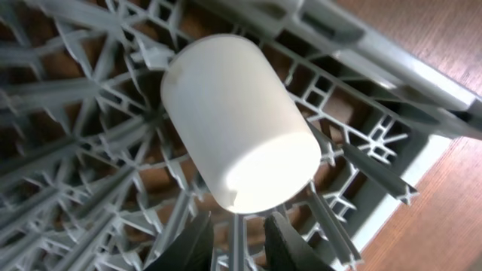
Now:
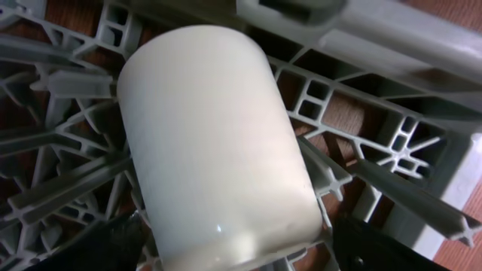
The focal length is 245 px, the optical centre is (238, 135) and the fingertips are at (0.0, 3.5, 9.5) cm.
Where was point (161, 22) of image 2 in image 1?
[205, 7]
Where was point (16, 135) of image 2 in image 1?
[73, 86]
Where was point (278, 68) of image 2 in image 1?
[294, 62]
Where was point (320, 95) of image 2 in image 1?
[324, 88]
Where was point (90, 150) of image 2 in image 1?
[130, 107]
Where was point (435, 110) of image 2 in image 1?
[408, 113]
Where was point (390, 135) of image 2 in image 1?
[371, 127]
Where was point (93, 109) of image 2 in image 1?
[138, 72]
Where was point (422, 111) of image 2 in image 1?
[398, 112]
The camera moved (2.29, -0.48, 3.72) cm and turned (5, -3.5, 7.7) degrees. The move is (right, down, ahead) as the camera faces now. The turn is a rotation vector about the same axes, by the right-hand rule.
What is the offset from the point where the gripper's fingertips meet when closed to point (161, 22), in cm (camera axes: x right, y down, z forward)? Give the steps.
Same point in image 1: (205, 7)
Lens distortion: small
Corrected for the turn = (205, 7) rotated by (-5, 3.5, -7.7) degrees = (206, 38)
Parallax in x = 206 - 161 = 45 px
Pixels from centre = 206 - 238 = -32 px
Depth = (focal length * move right - pixels from centre * move ahead) / parallax = (245 * 2.29 - (-32) * 3.72) / 45 = (561.05 - (-119.04)) / 45 = 680.09 / 45 = 15.1 cm
Right of the camera = (x - centre x) * depth / focal length = (161 - 238) * 15.1 / 245 = -4.7 cm
Down from the camera = (y - centre y) * depth / focal length = (22 - 135) * 15.1 / 245 = -7.0 cm
Offset = (right, down, depth) - fingertips = (-4.7, -7.0, 15.1) - (0.0, 3.5, 9.5) = (-4.7, -10.5, 5.6) cm
Between the fingers? no
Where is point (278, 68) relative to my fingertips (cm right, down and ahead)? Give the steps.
Same point in image 1: (294, 62)
Lens distortion: small
Corrected for the turn = (294, 62) rotated by (-5, 3.5, -7.7) degrees = (300, 76)
Parallax in x = 300 - 278 = 22 px
Pixels from centre = 300 - 238 = 62 px
Depth = (focal length * move right - pixels from centre * move ahead) / parallax = (245 * 2.29 - 62 * 3.72) / 22 = (561.05 - 230.64) / 22 = 330.41 / 22 = 15.0 cm
Right of the camera = (x - centre x) * depth / focal length = (278 - 238) * 15.0 / 245 = 2.4 cm
Down from the camera = (y - centre y) * depth / focal length = (68 - 135) * 15.0 / 245 = -4.1 cm
Offset = (right, down, depth) - fingertips = (2.4, -4.1, 15.0) - (0.0, 3.5, 9.5) = (2.4, -7.6, 5.5) cm
Between the fingers? no
